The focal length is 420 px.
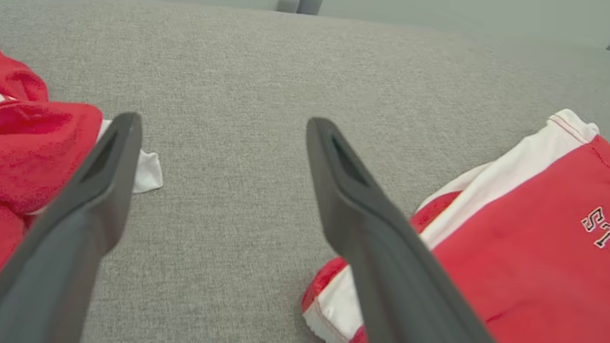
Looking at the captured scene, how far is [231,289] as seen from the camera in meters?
0.206

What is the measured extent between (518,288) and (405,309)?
18.5cm

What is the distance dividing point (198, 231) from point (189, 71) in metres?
0.130

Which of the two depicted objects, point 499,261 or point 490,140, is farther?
point 490,140

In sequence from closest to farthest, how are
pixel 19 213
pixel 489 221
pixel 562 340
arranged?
pixel 19 213, pixel 562 340, pixel 489 221

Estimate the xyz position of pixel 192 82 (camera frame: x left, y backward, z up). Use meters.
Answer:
(0.078, -0.282, 0.063)

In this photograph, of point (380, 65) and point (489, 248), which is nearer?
point (489, 248)

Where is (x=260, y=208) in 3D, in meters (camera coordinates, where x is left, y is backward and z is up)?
(0.025, -0.237, -0.020)

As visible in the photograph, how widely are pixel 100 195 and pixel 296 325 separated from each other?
15.6 cm

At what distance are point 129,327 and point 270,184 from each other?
0.108 m

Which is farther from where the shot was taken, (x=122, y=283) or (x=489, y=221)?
(x=489, y=221)

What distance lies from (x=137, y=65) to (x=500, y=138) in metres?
0.284

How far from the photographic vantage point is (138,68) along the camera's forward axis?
27.4cm

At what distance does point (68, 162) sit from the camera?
0.146 metres

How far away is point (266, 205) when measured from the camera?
24.0 cm

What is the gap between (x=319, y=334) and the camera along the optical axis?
0.205m

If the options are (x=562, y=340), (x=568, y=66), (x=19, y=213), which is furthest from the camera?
(x=568, y=66)

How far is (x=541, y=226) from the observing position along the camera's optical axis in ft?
0.919

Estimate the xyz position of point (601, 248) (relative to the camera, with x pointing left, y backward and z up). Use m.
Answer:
(-0.171, -0.288, -0.044)

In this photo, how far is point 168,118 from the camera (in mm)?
252

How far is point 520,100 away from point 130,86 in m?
0.344

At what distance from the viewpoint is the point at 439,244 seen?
23.2 centimetres

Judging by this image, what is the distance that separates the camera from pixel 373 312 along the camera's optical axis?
7.5 cm
